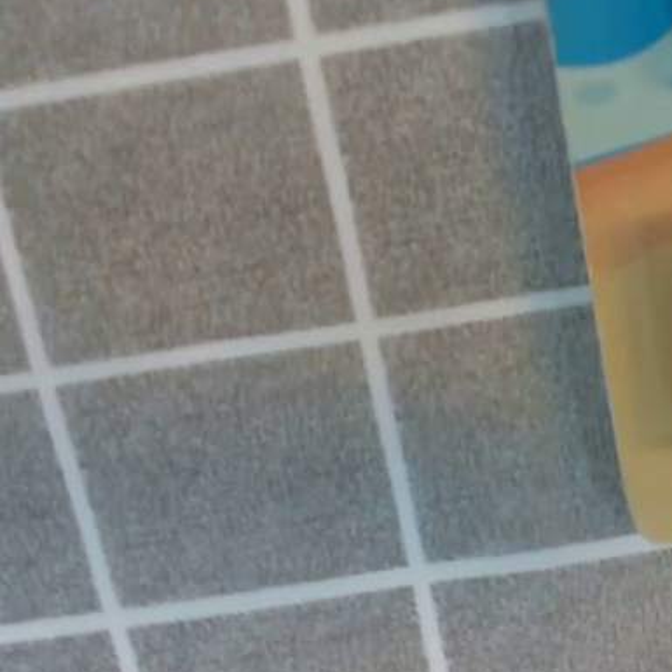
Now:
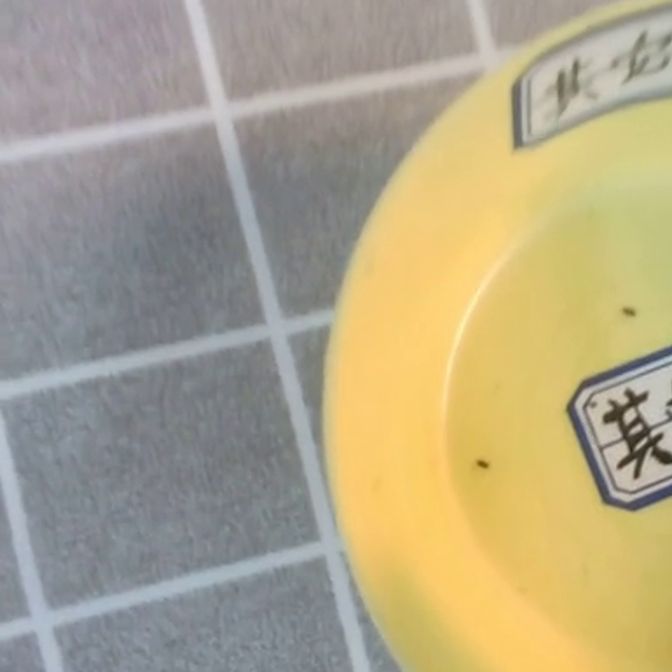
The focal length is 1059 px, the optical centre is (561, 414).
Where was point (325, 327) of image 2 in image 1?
out of view
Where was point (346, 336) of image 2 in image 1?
out of view
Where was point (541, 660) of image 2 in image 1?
out of view
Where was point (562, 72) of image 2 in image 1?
out of view
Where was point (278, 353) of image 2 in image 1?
out of view
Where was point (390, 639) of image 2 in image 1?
out of view
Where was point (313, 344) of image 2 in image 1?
out of view
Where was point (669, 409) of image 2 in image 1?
out of view
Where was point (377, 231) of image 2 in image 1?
out of view
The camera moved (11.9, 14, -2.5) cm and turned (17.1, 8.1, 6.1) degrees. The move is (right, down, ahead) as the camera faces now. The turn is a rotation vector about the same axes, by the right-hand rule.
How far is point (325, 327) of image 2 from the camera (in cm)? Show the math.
In image 1: out of view, so can't triangulate
Depth ≈ 18.2 cm
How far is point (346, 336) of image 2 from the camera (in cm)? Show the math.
In image 1: out of view, so can't triangulate
Depth ≈ 13.8 cm
